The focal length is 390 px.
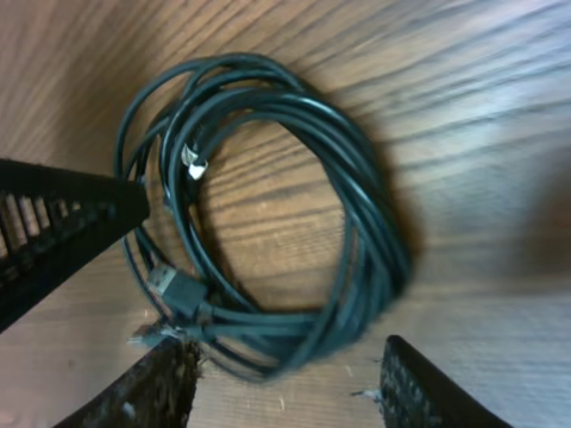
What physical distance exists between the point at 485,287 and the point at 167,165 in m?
0.14

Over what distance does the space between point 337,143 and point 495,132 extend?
0.05 meters

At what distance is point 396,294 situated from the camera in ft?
0.44

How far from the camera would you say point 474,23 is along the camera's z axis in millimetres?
113

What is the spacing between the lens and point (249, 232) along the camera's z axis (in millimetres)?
173

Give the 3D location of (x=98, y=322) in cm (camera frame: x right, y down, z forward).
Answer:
(-12.4, 7.2, 25.6)

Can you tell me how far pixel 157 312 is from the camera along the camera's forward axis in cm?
21.4

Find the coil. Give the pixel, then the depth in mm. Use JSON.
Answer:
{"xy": [375, 232], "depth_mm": 127}

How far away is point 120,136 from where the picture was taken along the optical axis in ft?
0.66

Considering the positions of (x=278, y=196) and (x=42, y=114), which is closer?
(x=278, y=196)

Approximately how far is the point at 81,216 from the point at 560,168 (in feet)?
0.52

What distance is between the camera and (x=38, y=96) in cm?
25.9

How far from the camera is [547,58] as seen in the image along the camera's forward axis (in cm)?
10.5

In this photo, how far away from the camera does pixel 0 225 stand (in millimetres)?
123

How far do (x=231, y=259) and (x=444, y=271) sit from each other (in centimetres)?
9.5

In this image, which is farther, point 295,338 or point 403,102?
point 295,338

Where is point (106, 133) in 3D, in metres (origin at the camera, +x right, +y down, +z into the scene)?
(-0.102, -0.046, 0.222)

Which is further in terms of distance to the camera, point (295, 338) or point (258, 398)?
point (258, 398)
